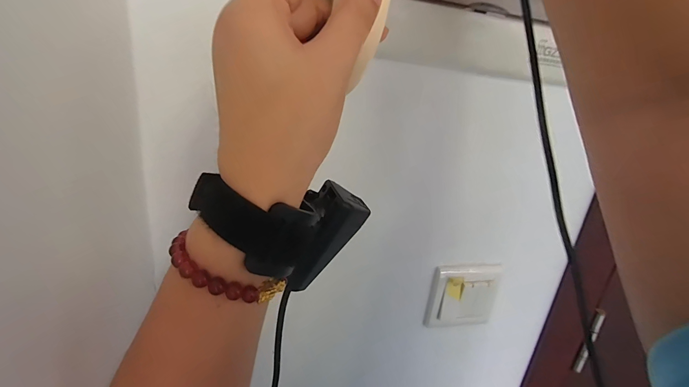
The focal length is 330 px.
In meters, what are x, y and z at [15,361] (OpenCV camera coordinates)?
(-0.151, 0.077, 0.150)

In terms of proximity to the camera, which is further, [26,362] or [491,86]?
[491,86]

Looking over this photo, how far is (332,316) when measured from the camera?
1.278 ft

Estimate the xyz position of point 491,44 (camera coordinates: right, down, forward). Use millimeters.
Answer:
(124, -126, 276)

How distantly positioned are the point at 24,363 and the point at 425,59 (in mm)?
330

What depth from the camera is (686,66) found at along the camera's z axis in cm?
13.6

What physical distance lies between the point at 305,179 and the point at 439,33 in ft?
0.686

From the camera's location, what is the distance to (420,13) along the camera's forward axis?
26.8 centimetres

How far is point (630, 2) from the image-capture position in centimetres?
14.6

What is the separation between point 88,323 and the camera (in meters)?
0.193

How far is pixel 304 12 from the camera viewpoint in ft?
0.557

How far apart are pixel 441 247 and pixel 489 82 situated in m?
0.192

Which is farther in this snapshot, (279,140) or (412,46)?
(412,46)

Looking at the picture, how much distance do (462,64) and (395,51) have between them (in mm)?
62

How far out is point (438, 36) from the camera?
0.917 ft

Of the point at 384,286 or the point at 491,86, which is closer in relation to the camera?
the point at 491,86

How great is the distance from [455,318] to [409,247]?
0.101 metres

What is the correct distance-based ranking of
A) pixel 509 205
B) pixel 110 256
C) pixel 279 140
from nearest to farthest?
pixel 279 140
pixel 110 256
pixel 509 205

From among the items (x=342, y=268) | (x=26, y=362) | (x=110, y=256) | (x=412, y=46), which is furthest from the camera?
(x=342, y=268)

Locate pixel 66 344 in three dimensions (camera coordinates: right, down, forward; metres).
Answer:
(-0.151, 0.082, 0.177)

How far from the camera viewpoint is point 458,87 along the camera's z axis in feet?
1.016

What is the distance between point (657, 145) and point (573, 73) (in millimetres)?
57

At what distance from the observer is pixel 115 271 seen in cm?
22.0
